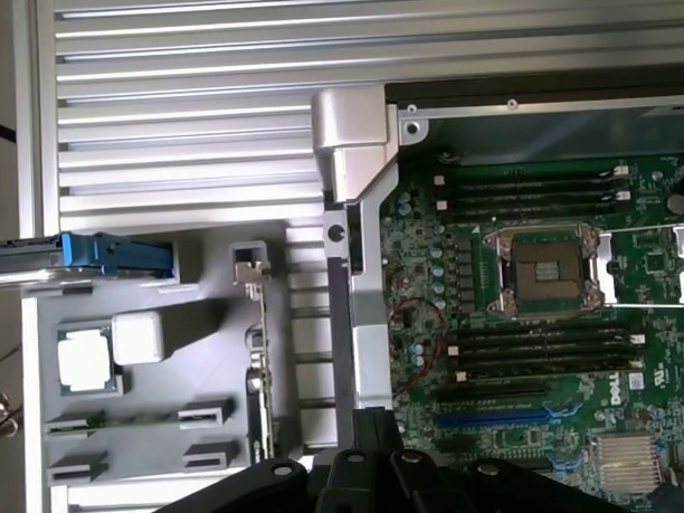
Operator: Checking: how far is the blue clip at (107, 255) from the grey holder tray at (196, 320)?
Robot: About 8.7 centimetres apart.
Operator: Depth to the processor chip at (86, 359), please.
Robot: That's 36.4 centimetres.
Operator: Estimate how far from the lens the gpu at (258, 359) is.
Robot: Close to 29.9 centimetres.
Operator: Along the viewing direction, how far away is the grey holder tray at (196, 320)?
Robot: Depth: 31.9 centimetres.
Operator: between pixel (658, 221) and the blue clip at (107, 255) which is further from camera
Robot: That's pixel (658, 221).
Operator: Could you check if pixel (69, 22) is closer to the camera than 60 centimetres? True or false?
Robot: true
